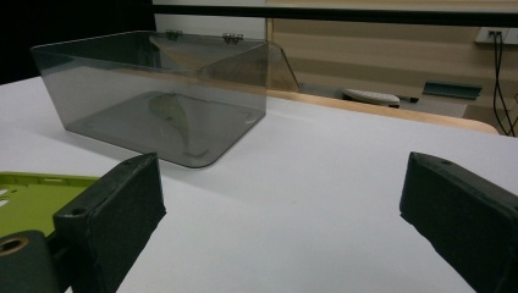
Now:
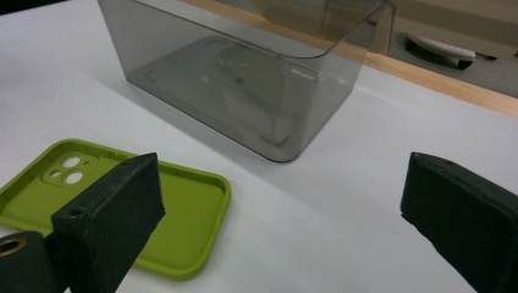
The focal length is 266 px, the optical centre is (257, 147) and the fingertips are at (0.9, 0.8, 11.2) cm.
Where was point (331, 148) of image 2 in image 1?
[246, 154]
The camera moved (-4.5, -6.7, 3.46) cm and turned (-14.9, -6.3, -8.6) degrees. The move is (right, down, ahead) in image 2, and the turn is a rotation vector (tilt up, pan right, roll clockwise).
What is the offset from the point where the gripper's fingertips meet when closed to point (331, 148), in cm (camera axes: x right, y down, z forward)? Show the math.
Match in image 1: (246, 154)
Lens distortion: small
With the camera's turn undone = (246, 154) rotated by (14.9, 6.3, 8.6) degrees = (280, 84)
Disparity in y = 84 − 148 = -64 px
Pixels from centre = 84 − 147 = -63 px
Depth = (focal length × move down − pixels from centre × move ahead) / disparity = (266 × (-6.7) − (-63) × 3.46) / (-64) = (-1782.2 − (-217.98)) / (-64) = -1564.22 / (-64) = 24.4 cm
Right of the camera = (x − centre x) × depth / focal length = (331 − 257) × 24.4 / 266 = 6.8 cm
Down from the camera = (y − centre y) × depth / focal length = (148 − 147) × 24.4 / 266 = 0.1 cm
From the fingertips = (right, down, depth) − fingertips = (6.8, 0.1, 24.4) − (0.9, 0.8, 11.2) = (5.9, -0.7, 13.2) cm
If I closed now, would that point be between the fingertips? no
